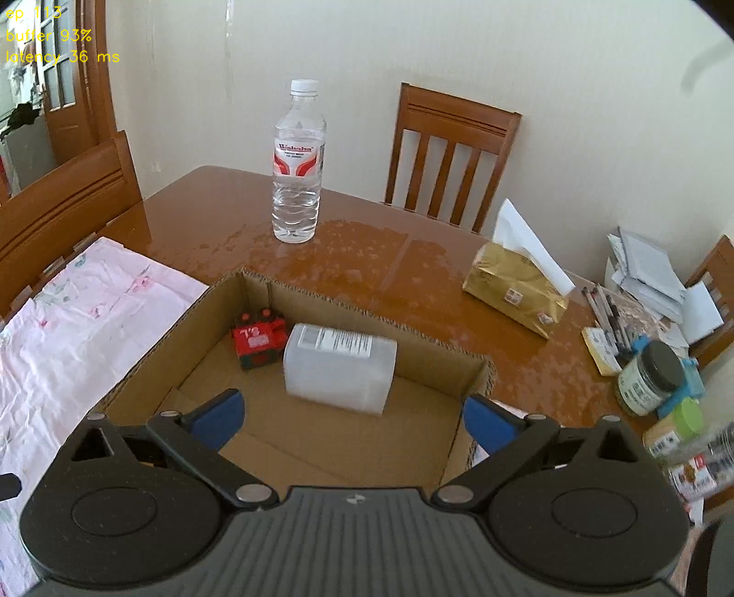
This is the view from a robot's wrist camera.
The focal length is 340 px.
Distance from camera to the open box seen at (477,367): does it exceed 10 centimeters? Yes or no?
yes
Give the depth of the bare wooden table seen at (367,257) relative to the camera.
roughly 46 centimeters
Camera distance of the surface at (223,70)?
roughly 105 centimeters
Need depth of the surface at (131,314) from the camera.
roughly 34 centimeters
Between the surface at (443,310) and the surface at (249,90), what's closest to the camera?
the surface at (443,310)
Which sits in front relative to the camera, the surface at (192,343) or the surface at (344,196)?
the surface at (192,343)
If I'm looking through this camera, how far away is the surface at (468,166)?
roughly 98 centimeters
